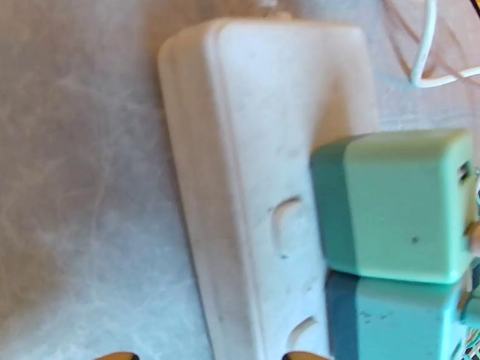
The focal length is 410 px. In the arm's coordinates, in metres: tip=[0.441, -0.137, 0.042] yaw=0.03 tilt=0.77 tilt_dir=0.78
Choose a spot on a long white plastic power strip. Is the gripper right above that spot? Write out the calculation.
Long white plastic power strip: pixel (240, 123)
Going straight down, the gripper lands at: (116, 310)
Error right in the image: about 0.019 m
Error up in the image: about 0.054 m
Image right, in the arm's axes = (cos(yaw), sin(yaw)) = (cos(0.03), sin(0.03)) = (1.000, 0.030)
Image up, in the arm's axes = (-sin(yaw), cos(yaw)) = (-0.030, 1.000)
Move = error right * image right + error up * image up = 0.019 * (1.000, 0.030) + 0.054 * (-0.030, 1.000) = (0.017, 0.055) m
Target = tip + move = (0.441, -0.137) + (0.017, 0.055) = (0.458, -0.082) m
Distance to move = sqrt(0.017^2 + 0.055^2) = 0.058 m
Lined up (within 0.02 m)? 0.058 >= 0.02, so no
